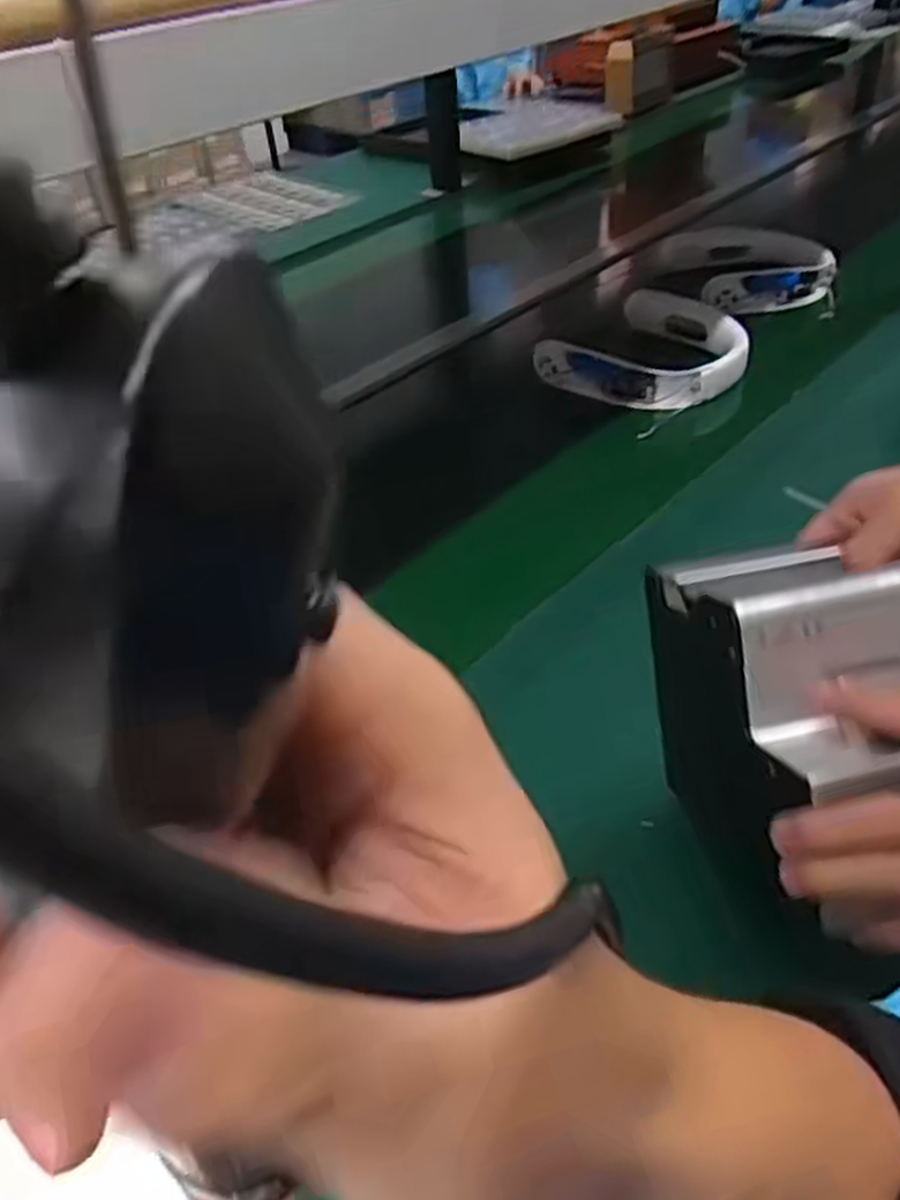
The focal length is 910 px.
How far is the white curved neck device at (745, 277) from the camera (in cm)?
133.3
